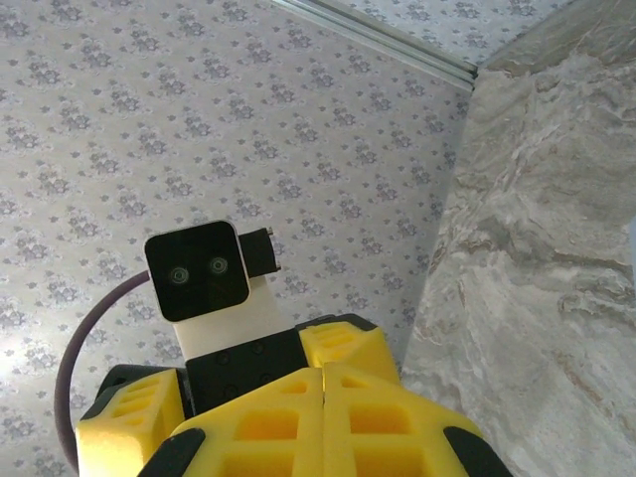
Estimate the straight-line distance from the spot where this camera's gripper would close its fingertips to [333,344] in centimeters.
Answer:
3.9

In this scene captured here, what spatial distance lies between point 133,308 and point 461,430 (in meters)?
0.719

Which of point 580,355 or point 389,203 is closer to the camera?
point 580,355

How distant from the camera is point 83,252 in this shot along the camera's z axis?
26.04 inches

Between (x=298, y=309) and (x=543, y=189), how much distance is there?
0.464 m

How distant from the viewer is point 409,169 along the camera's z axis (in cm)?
81.7

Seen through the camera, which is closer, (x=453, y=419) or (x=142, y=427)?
(x=453, y=419)

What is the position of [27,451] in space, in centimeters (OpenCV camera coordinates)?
(-48.6, 35.4, 64.1)

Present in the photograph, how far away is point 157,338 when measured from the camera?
2.272 ft

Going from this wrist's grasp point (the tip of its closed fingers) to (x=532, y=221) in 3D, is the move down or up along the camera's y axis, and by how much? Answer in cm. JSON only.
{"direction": "up", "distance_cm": 6.0}

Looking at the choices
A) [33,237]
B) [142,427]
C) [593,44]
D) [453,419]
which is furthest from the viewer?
[33,237]

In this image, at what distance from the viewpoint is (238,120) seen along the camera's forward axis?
0.730 meters

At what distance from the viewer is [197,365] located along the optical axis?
0.559ft

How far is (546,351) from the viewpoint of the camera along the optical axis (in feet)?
1.464

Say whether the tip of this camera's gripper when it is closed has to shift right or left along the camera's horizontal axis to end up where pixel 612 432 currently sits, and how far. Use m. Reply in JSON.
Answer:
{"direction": "right", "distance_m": 0.270}

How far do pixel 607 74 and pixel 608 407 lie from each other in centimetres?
38.7

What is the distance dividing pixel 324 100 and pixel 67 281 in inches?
22.54

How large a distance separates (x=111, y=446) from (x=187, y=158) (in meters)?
0.664

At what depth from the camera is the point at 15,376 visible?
636mm

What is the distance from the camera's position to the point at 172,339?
2.293 feet

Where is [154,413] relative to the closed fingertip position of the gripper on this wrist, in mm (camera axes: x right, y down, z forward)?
(-48, 14, 15)

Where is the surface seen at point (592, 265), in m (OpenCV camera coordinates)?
(0.300, 0.029, 0.421)

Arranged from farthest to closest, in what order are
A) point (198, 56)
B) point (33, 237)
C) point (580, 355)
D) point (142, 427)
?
point (198, 56)
point (33, 237)
point (580, 355)
point (142, 427)

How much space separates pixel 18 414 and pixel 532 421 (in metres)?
0.772

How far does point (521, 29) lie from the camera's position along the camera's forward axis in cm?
67.4

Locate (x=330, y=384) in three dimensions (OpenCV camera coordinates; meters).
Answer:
(0.002, 0.030, 0.079)
